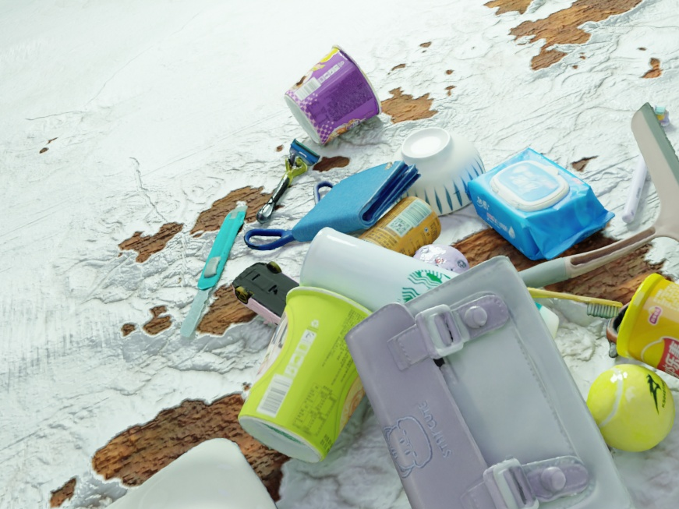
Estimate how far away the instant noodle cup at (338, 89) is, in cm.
97.5
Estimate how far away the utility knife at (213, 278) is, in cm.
84.2
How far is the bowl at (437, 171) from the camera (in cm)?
83.4
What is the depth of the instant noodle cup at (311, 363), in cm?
62.2
